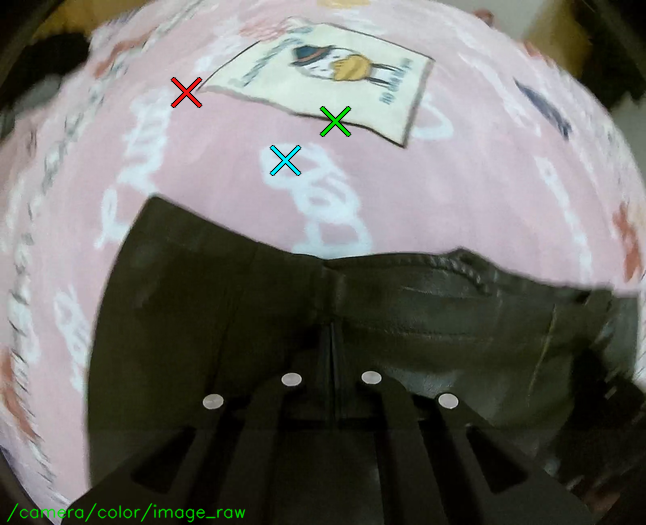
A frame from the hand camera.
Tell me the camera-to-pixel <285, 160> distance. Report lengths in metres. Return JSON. {"value_m": 0.129}
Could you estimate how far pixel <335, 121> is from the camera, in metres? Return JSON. {"value_m": 0.140}
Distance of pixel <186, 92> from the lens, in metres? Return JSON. {"value_m": 0.141}
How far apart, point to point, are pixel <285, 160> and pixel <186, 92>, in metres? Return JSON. {"value_m": 0.124}
